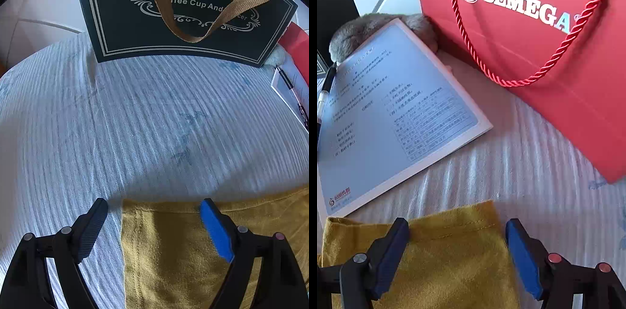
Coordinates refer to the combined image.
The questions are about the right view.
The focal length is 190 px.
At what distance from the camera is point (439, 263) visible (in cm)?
10.4

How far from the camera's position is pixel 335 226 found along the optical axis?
0.098 metres

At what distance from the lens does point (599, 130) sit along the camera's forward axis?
0.115m

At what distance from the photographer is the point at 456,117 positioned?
0.148 m

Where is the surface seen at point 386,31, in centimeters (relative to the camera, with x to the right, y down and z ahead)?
(-9.6, -15.1, 17.0)

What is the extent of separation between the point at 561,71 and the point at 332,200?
0.671 ft

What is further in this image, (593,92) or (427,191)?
(427,191)

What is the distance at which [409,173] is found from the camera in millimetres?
135

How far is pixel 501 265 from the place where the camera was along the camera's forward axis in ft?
0.339

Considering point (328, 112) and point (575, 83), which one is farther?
point (328, 112)

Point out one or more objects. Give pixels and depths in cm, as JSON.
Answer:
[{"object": "booklet", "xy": [397, 118], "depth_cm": 15.0}, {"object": "red bag", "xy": [578, 58], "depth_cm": 9.1}]

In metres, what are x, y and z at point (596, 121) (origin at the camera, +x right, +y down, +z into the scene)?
(0.092, -0.026, 0.112)

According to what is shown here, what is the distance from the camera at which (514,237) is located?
0.095 m

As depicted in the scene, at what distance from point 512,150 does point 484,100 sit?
2.23 inches

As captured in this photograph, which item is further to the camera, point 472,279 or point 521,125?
point 521,125

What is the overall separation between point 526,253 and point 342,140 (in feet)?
0.576

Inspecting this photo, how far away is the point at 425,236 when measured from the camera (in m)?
0.111

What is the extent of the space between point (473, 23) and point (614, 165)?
16.7cm
